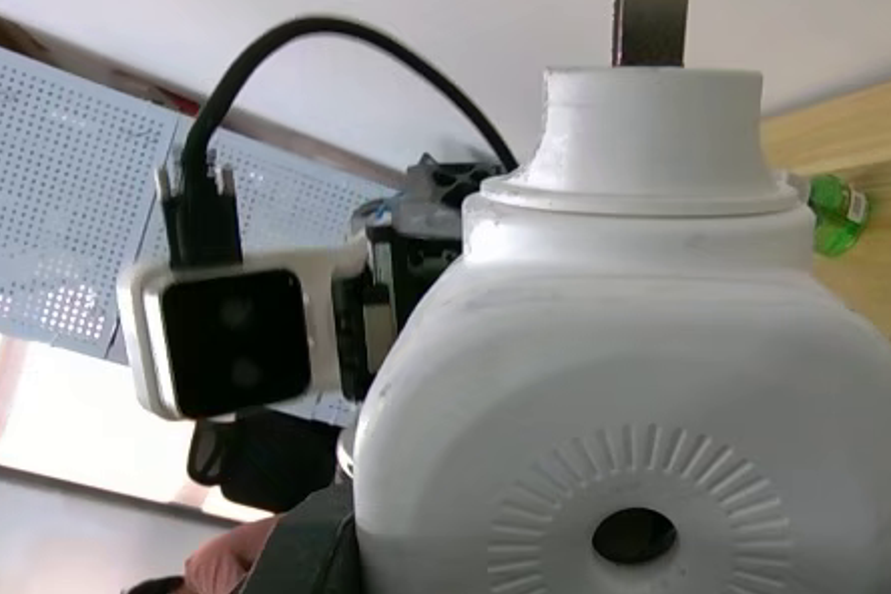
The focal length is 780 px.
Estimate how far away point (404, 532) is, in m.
0.075
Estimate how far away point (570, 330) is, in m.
0.069
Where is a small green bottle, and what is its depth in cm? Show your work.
Pixel: (839, 205)
Opposite edges: (822, 175), (851, 248)
Span in the image = √((851 − 822)² + (248 − 175)²) = 79 px
Actual span ≈ 4.7 cm
Depth = focal length × actual span / span in the image = 780 × 4.7 / 79 = 46.4 cm
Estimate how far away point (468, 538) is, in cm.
7.5
